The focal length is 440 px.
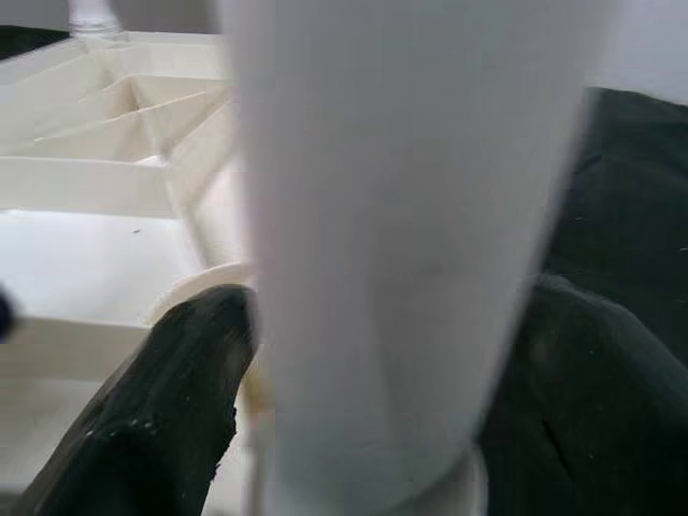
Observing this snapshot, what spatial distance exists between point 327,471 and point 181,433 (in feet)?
0.09

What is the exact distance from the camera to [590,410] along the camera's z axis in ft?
0.22

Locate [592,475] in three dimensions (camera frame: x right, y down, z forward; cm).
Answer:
(3.7, 3.3, 6.4)

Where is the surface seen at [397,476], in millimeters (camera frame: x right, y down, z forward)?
(9, 37, 70)

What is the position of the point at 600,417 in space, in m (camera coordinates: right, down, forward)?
(0.038, 0.025, 0.065)

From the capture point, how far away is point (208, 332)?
0.07 m

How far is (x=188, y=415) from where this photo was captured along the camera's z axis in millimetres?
63

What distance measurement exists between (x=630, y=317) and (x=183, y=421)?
7.0 cm

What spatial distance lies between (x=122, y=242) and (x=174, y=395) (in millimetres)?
241

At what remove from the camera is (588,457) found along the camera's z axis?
0.213ft

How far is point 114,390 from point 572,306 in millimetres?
72

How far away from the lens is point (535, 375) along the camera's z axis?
0.08 metres

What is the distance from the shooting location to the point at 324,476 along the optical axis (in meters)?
0.07

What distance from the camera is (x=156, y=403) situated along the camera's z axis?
5.9cm

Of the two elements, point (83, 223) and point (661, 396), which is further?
point (83, 223)

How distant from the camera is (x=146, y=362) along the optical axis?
0.06 meters

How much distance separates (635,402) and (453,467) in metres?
0.03

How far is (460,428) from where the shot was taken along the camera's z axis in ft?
0.21

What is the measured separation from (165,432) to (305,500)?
0.04 meters
